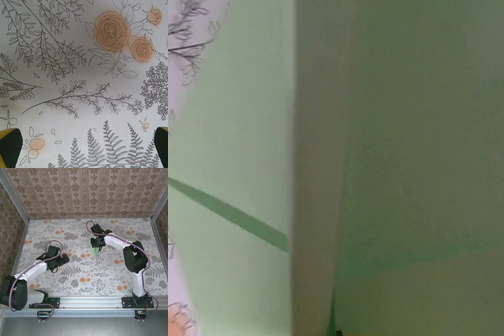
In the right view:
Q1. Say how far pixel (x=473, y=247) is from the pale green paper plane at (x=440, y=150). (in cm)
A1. About 2.8 centimetres

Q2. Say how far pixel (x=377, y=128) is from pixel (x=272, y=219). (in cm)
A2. About 3.7 centimetres

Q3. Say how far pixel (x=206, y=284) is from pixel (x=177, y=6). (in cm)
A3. About 9.4 centimetres

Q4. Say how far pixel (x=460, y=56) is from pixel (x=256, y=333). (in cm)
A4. About 9.8 centimetres

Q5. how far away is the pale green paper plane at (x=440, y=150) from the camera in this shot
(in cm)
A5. About 11.8 centimetres

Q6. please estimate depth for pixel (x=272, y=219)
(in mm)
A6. About 112 millimetres

